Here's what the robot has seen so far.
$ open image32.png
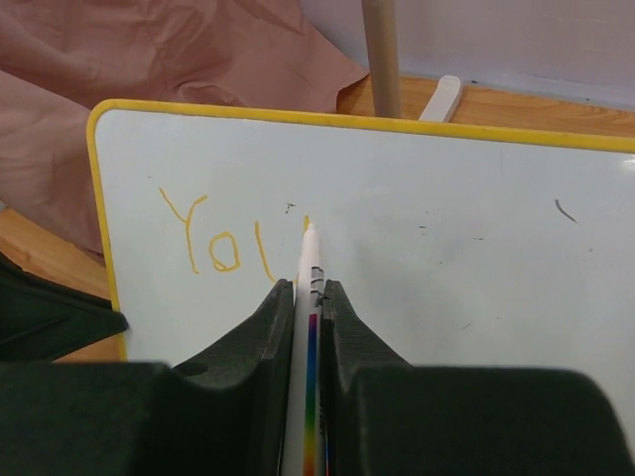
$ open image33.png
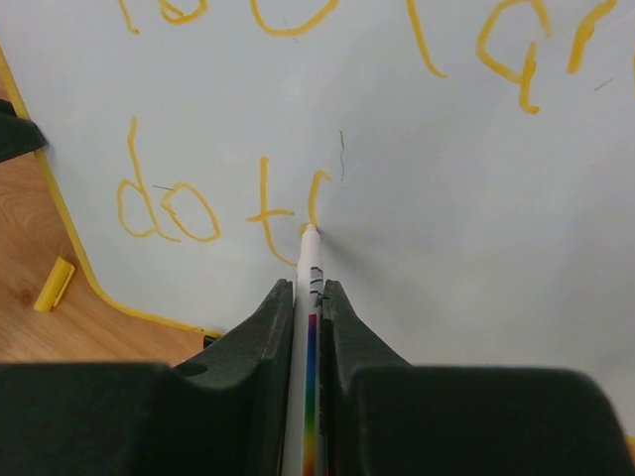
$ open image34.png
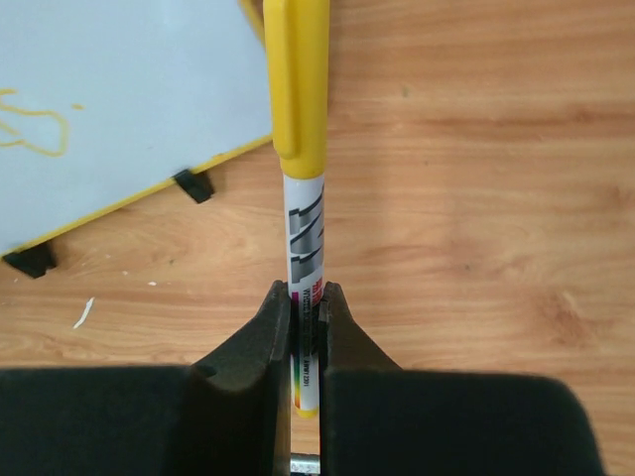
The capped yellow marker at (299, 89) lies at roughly 8 cm from the camera.
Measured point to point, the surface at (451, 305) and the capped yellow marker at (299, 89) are 26 cm apart.
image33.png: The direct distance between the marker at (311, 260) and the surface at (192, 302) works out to 12 cm.
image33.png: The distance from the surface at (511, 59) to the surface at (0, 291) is 39 cm.
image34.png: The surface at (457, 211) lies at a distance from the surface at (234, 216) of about 17 cm.
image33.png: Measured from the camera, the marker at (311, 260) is 16 cm away.
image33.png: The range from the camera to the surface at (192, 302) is 26 cm.
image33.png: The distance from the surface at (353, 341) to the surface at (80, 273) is 31 cm.
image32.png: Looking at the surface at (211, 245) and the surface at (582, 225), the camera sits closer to the surface at (582, 225).
